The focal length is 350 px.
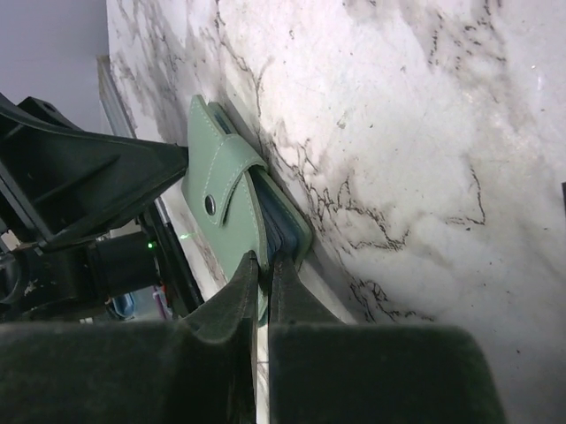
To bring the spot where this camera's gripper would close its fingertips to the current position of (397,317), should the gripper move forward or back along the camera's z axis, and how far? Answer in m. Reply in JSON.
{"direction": "back", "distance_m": 0.034}

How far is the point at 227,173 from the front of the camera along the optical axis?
0.154m

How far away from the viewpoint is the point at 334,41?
0.111 metres

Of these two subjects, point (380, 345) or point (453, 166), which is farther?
point (453, 166)

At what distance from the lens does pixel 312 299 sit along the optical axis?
93mm

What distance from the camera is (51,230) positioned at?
0.178 m

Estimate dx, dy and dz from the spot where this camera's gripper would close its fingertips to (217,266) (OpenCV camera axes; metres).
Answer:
(-0.045, 0.019, 0.108)

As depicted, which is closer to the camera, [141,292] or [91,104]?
[91,104]

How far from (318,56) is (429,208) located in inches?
2.52

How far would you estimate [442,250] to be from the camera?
0.095m

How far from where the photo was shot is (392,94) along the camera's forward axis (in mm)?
98

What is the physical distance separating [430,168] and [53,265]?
330 mm

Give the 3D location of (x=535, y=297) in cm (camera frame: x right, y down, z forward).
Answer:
(5.7, 1.9, 7.8)

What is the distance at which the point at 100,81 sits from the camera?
19.52 inches

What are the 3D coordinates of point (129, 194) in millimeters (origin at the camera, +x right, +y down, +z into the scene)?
(-86, -11, 190)

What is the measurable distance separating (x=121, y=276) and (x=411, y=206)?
33.0 cm

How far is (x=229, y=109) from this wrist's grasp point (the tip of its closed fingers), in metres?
0.086

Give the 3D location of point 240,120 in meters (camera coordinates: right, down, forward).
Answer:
(-0.023, -0.048, 0.175)

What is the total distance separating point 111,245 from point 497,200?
0.359m

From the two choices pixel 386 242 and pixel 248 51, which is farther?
pixel 248 51

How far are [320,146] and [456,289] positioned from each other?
0.067 metres

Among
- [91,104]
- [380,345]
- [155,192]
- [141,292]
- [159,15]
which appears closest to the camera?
[380,345]

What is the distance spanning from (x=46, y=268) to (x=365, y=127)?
0.314 m

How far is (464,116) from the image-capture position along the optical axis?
82mm

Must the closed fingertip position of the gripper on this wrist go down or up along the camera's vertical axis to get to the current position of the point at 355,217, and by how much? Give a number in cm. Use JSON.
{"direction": "up", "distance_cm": 1.8}

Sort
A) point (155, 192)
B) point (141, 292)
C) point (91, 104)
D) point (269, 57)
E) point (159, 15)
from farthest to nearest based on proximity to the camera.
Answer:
point (141, 292)
point (91, 104)
point (159, 15)
point (155, 192)
point (269, 57)

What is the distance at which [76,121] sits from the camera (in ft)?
1.761
